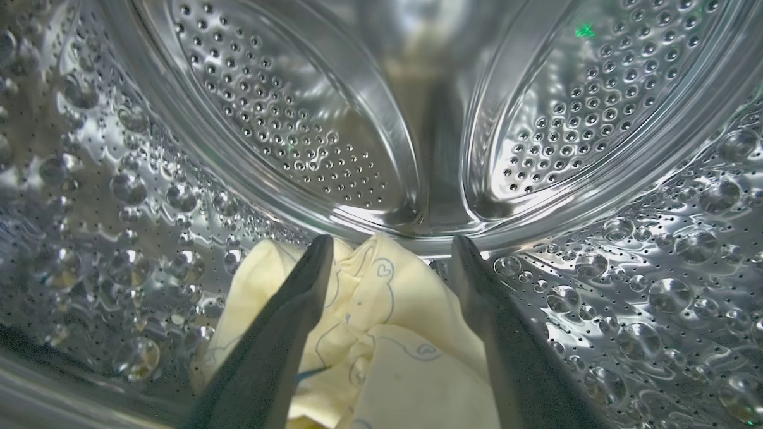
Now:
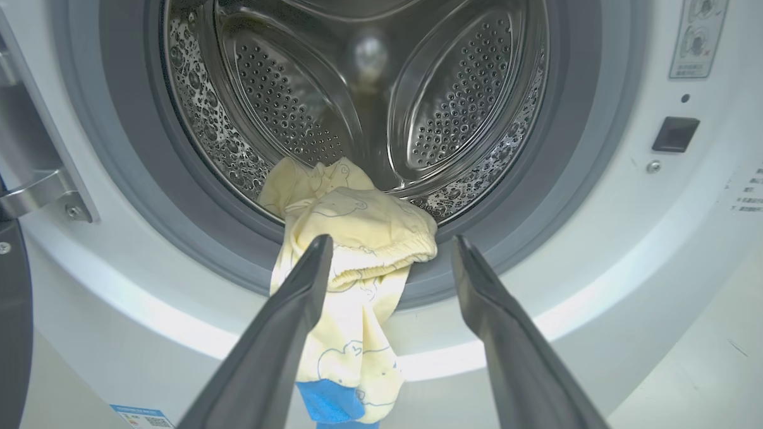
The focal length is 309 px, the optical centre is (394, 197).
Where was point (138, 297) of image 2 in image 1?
out of view
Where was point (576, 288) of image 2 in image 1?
out of view
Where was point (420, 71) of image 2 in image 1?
[534, 27]
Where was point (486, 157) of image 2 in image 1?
[652, 192]
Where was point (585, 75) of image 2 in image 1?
out of view
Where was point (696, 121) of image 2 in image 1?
out of view
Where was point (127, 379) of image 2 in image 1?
out of view
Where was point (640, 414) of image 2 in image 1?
out of view
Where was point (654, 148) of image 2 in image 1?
out of view
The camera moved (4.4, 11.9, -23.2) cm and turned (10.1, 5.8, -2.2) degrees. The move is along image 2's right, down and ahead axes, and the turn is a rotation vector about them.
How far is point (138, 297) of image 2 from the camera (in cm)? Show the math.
Same point in image 1: out of view, so can't triangulate
Depth by eye ~ 24.4 cm
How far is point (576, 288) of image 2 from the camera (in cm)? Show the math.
Same point in image 1: out of view, so can't triangulate
Depth by eye ~ 24.7 cm
